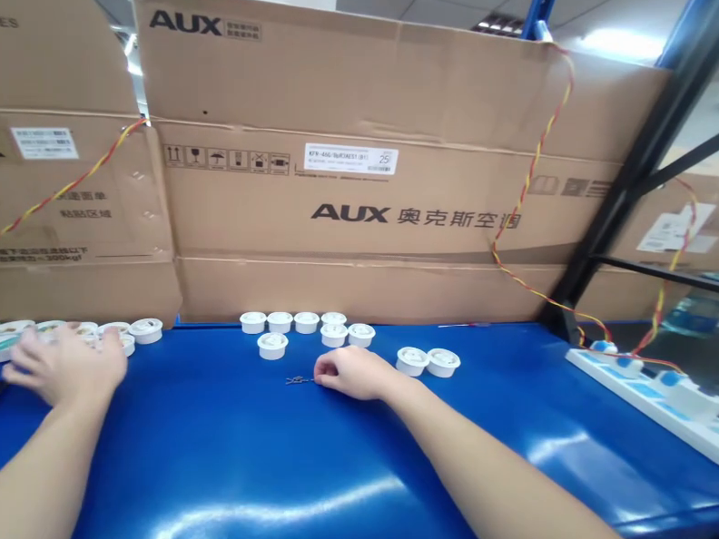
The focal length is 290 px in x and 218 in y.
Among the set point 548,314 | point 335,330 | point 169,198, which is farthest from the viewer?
point 548,314

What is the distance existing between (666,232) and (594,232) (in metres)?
0.205

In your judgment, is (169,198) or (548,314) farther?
(548,314)

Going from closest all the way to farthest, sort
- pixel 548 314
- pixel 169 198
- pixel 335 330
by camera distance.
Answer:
pixel 169 198 < pixel 335 330 < pixel 548 314

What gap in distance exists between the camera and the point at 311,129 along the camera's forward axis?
1.320ft

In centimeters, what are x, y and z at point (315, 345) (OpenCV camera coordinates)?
(-8.4, 18.3, 52.3)

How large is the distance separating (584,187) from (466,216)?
236 millimetres

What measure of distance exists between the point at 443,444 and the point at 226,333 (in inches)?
16.07

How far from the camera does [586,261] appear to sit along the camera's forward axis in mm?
646

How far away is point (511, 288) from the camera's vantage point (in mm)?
666

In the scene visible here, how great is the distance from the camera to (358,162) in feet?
1.450

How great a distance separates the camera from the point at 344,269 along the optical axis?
54.4cm

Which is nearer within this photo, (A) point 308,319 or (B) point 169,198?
(B) point 169,198

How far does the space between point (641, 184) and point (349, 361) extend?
0.651 m

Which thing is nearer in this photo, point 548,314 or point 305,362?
point 305,362

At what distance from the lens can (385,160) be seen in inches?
17.66

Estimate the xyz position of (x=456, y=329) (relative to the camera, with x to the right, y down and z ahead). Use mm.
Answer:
(215, 179, 700)

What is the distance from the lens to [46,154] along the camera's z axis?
0.330 metres

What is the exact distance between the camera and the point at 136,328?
451 millimetres

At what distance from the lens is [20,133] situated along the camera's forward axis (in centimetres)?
31.3

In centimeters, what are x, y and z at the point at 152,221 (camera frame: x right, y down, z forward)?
(-32.8, -10.1, 41.2)

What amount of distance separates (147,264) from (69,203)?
155mm

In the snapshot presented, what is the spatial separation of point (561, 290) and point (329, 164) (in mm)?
611
